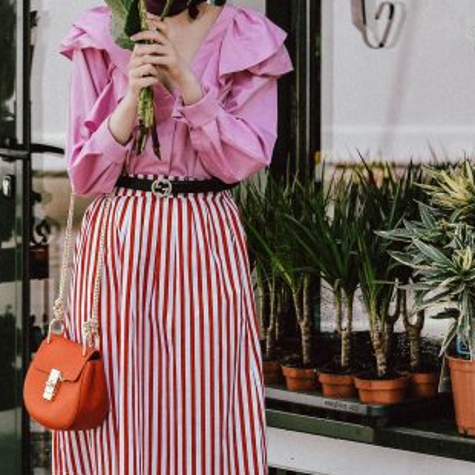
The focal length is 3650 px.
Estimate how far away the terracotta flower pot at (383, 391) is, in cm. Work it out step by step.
Edge pixels: (356, 391), (406, 390)
True span: about 12.6 cm
Span in pixels = sqrt((406 - 356)^2 + (391 - 390)^2) = 50 px
Distance from the camera = focal length * true span / span in pixels = 3650 * 12.6 / 50 = 919.8 cm
